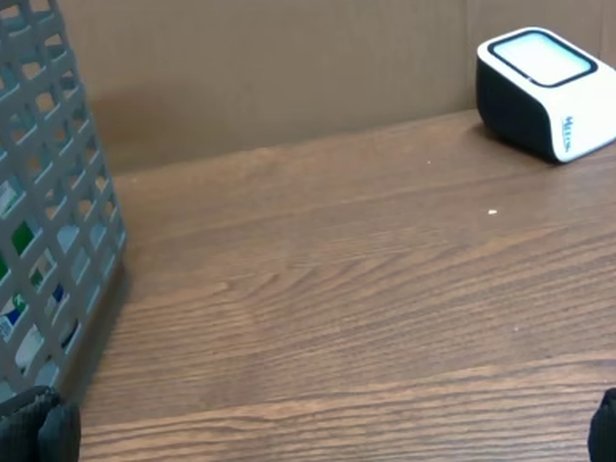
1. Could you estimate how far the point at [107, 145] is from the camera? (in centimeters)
63.3 centimeters
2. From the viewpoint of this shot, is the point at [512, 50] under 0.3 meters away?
no
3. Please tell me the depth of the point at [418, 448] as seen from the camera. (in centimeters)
25.6 centimeters
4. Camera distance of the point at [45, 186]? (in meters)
0.289 meters
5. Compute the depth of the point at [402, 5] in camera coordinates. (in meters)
0.545 meters
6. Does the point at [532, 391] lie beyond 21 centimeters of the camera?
yes
